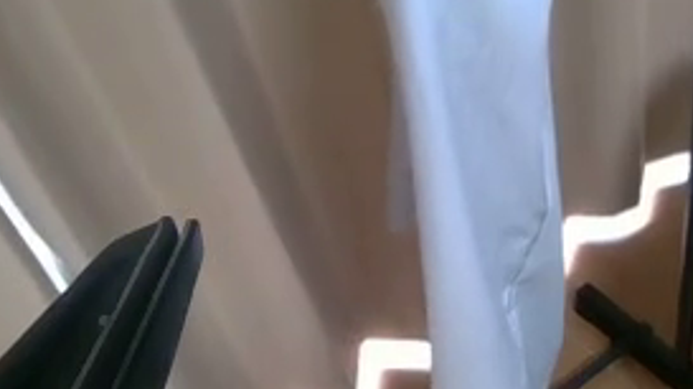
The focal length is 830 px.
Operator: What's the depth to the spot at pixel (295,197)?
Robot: 37.1 in
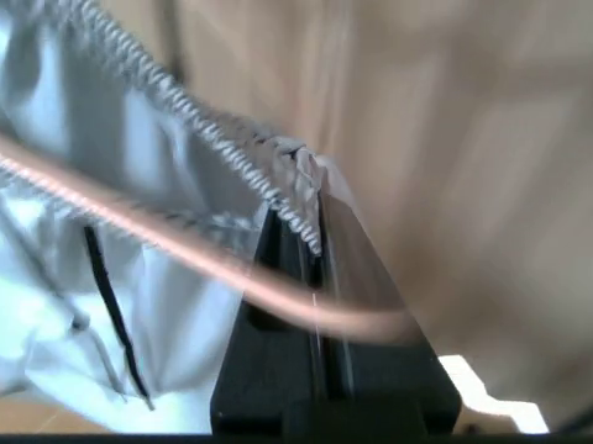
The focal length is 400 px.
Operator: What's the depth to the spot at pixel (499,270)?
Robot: 34.9 in
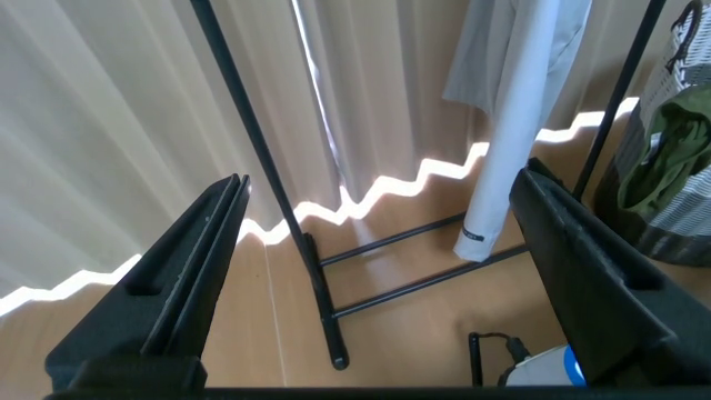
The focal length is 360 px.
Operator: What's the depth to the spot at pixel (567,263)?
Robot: 4.7 in
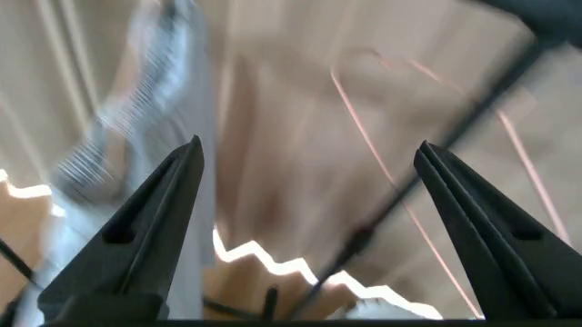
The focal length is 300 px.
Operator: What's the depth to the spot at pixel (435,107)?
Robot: 24.2 in
